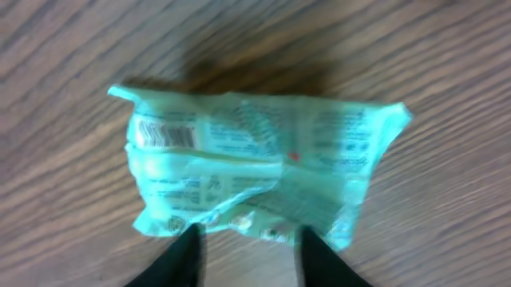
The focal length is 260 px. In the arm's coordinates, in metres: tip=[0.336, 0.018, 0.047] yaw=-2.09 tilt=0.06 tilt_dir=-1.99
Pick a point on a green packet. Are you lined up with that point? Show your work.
Green packet: at (233, 178)
Where the gripper would land: (247, 166)
Error right in the picture: about -0.006 m
Error up in the picture: about 0.011 m (measured in the arm's xy plane; from this camera angle, the point appears below the landing spot)
Picture right, in the arm's axes = (cos(yaw), sin(yaw)) = (cos(-2.09), sin(-2.09)) = (-0.496, -0.868)
Picture up, in the arm's axes = (-sin(yaw), cos(yaw)) = (0.868, -0.496)
Move = error right * picture right + error up * picture up = -0.006 * (-0.496, -0.868) + 0.011 * (0.868, -0.496) = (0.013, 0.000) m
Goal = tip + move = (0.336, 0.018) + (0.013, 0.000) = (0.349, 0.018) m
Length of the move = sqrt(0.013^2 + 0.000^2) = 0.013 m
Lined up (within 0.02 m)? 0.013 < 0.02, so yes
